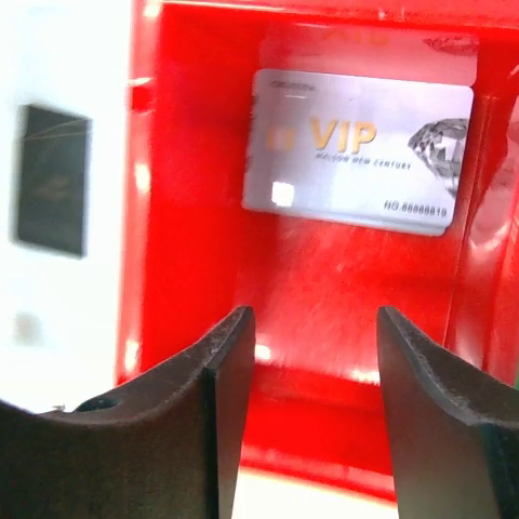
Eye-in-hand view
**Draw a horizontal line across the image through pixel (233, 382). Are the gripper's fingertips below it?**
Nope.

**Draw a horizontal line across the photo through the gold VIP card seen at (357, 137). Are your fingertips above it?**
Nope.

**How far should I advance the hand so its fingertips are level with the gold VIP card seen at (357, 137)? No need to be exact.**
The gold VIP card seen at (357, 137) is 8 cm ahead.

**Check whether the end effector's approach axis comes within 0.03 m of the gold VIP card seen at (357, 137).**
Yep

